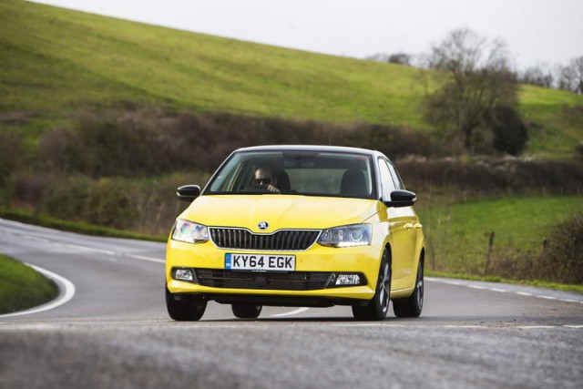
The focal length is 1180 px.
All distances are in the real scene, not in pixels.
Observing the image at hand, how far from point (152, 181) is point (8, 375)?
70033 mm

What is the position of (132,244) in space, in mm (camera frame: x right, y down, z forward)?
(-5971, 1882, 44312)

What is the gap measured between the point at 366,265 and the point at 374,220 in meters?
0.58

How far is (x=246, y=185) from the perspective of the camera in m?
12.6

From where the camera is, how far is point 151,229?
5375 centimetres

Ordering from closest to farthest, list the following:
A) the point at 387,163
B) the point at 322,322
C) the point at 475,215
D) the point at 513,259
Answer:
the point at 322,322 < the point at 387,163 < the point at 513,259 < the point at 475,215

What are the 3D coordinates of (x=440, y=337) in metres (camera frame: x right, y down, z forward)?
(1.03, 0.99, 8.18)

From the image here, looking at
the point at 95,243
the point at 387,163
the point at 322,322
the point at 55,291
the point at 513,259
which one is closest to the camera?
the point at 322,322

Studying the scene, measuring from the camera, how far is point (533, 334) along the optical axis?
8.92 m

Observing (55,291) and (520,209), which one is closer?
(55,291)

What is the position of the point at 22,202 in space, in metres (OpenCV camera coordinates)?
(-14.75, 0.45, 64.62)

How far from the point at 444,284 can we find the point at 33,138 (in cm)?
5696

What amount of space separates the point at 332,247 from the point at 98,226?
1829 inches

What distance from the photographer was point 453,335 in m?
8.41

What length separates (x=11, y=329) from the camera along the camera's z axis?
771cm

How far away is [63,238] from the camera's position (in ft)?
159

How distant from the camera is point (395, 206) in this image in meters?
12.5

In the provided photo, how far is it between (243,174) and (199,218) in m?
1.39

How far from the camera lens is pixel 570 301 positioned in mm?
18578

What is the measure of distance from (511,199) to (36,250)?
129 feet

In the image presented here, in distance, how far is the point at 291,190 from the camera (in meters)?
12.2

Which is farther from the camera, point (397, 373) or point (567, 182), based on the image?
point (567, 182)

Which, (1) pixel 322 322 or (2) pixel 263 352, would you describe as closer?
(2) pixel 263 352
